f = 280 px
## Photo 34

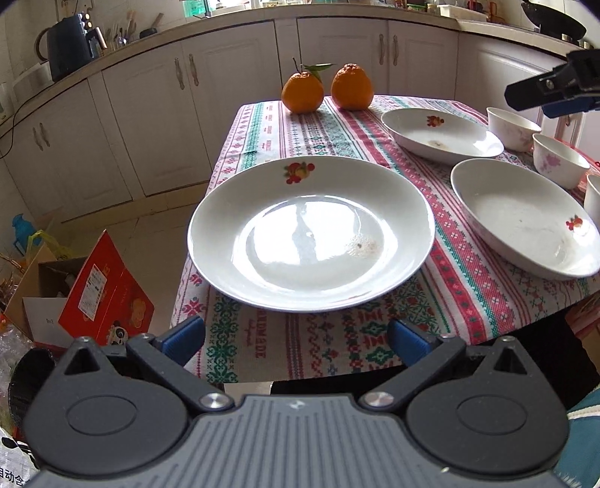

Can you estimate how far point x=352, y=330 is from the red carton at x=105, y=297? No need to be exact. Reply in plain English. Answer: About 0.71m, straight-line.
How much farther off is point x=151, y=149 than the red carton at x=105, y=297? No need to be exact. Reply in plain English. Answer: About 0.46m further away.
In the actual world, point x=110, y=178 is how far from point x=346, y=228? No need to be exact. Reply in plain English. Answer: About 1.36m.
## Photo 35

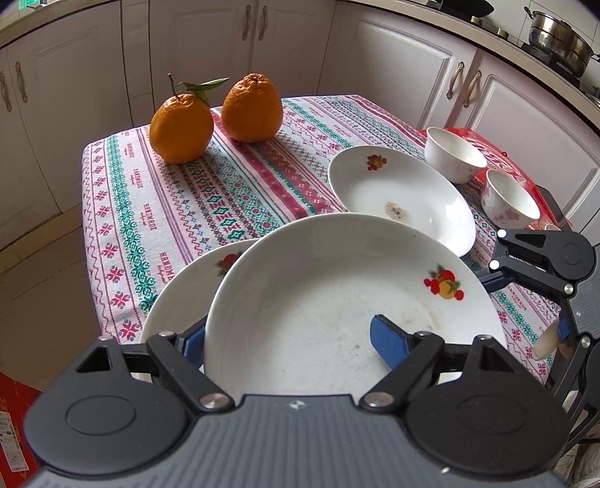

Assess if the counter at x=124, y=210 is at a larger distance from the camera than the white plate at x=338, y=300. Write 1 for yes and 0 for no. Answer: 1
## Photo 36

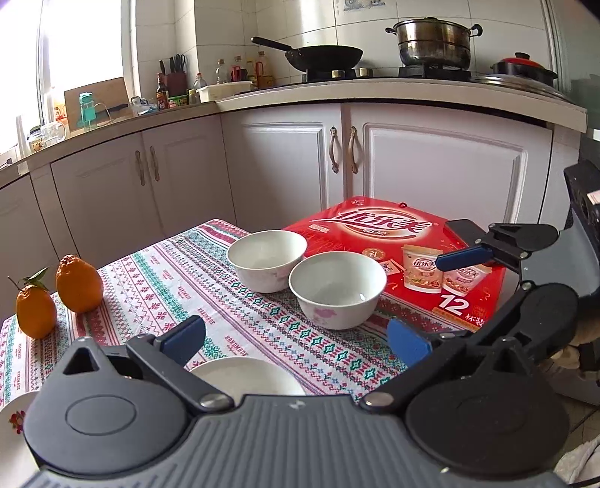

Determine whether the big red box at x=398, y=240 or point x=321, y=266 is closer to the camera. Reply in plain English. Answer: Point x=321, y=266 is closer.
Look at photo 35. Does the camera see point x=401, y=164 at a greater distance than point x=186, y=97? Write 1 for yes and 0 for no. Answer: 1
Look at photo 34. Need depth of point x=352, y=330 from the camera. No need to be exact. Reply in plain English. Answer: Estimated at 0.16m.
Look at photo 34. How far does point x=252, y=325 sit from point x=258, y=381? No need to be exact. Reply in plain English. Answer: Straight line: 0.04m.
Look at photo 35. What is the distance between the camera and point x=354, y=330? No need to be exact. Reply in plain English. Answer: Somewhere near 0.16m.
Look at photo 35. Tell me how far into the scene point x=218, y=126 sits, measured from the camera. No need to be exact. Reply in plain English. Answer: About 0.37m from the camera.
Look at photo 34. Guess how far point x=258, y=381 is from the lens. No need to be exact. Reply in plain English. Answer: I'd say 0.14m.
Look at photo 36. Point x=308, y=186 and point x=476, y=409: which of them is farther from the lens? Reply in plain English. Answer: Point x=308, y=186 is the more distant one.
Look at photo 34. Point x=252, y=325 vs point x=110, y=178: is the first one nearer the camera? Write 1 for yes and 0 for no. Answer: 1
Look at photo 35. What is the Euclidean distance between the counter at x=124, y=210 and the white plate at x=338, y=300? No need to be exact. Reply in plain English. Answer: About 0.22m apart.
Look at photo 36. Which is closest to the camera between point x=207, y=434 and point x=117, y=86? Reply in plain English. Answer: Point x=207, y=434 is nearer the lens.
